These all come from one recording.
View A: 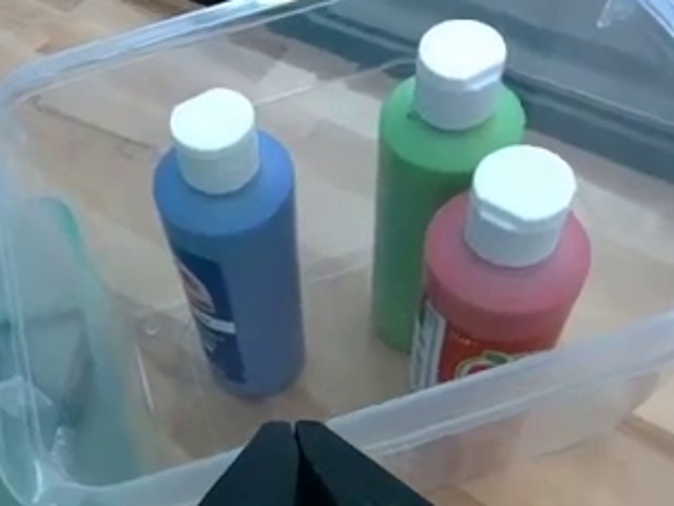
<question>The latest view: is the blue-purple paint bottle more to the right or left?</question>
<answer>left</answer>
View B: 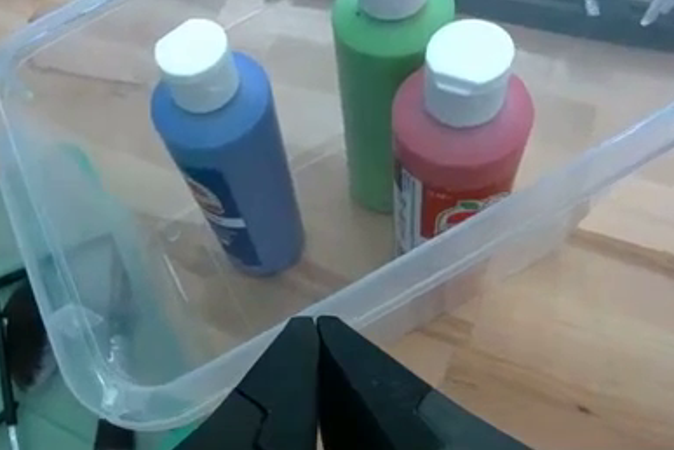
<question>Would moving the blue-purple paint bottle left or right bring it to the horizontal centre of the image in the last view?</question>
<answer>right</answer>
